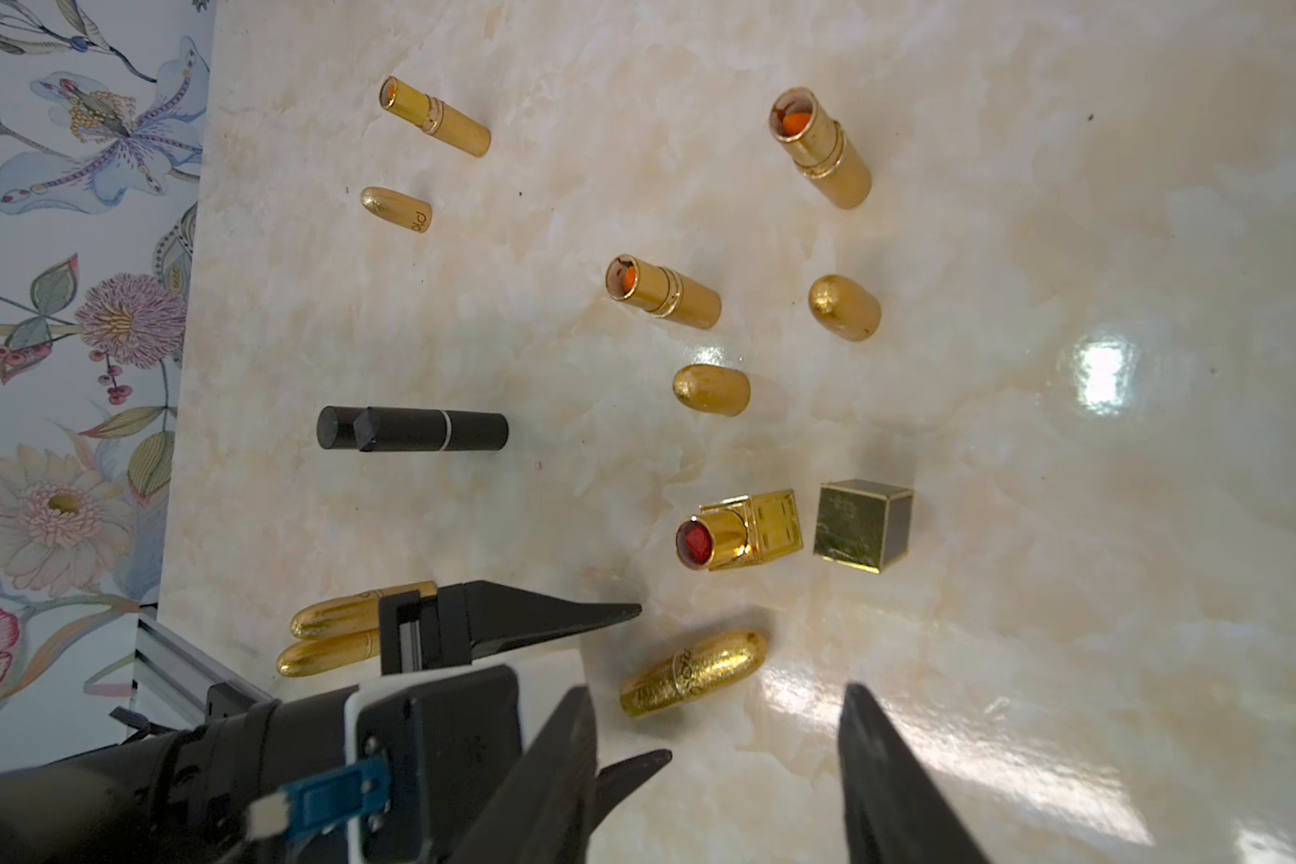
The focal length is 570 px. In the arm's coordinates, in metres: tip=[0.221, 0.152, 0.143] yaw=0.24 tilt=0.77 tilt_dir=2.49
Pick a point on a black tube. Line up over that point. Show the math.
Black tube: at (414, 429)
Where the gripper would land: (906, 588)
Gap right in the picture ≈ -0.220 m
Gap up in the picture ≈ 0.056 m
Picture right, in the arm's axes = (cos(yaw), sin(yaw)) = (cos(0.24), sin(0.24)) = (0.971, 0.238)
Picture up, in the arm's axes = (-sin(yaw), cos(yaw)) = (-0.238, 0.971)
Move = gap right × picture right + gap up × picture up = -0.220 × (0.971, 0.238) + 0.056 × (-0.238, 0.971) = (-0.227, 0.002) m
Target = tip + move = (0.221, 0.152) + (-0.227, 0.002) = (-0.006, 0.154) m
Length of the move = √((-0.227)² + 0.002²) = 0.227 m
Lined up already (within 0.02 m)? 0.227 ≥ 0.02, so no
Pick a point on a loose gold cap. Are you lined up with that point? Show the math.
Loose gold cap: at (395, 211)
Where the gripper would land: (906, 588)
Gap right in the picture ≈ -0.302 m
Gap up in the picture ≈ 0.187 m
Picture right, in the arm's axes = (cos(yaw), sin(yaw)) = (cos(0.24), sin(0.24)) = (0.971, 0.238)
Picture up, in the arm's axes = (-sin(yaw), cos(yaw)) = (-0.238, 0.971)
Move = gap right × picture right + gap up × picture up = -0.302 × (0.971, 0.238) + 0.187 × (-0.238, 0.971) = (-0.338, 0.110) m
Target = tip + move = (0.221, 0.152) + (-0.338, 0.110) = (-0.117, 0.262) m
Length of the move = √((-0.338)² + 0.110²) = 0.355 m
Lined up (within 0.02 m)? 0.355 ≥ 0.02, so no
